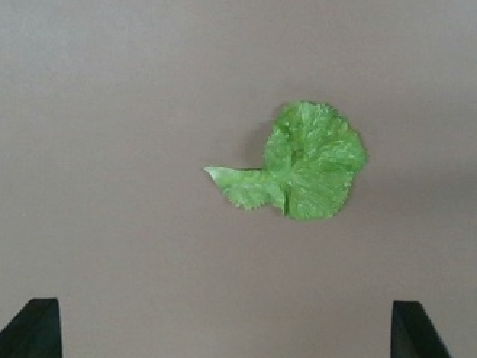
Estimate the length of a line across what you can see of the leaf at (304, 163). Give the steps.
True span: about 14.4 cm
Edge pixels: (248, 209), (351, 127)
Span in the image = sqrt((351 - 248)^2 + (209 - 127)^2) = 132 px
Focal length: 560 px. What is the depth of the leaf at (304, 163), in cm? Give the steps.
Distance = focal length * true span / span in the image = 560 * 14.4 / 132 = 61.1 cm
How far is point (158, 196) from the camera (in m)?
0.62
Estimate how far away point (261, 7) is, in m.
0.60
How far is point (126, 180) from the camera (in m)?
0.62
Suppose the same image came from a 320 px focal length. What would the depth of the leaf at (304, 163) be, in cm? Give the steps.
Distance = focal length * true span / span in the image = 320 * 14.4 / 132 = 34.9 cm
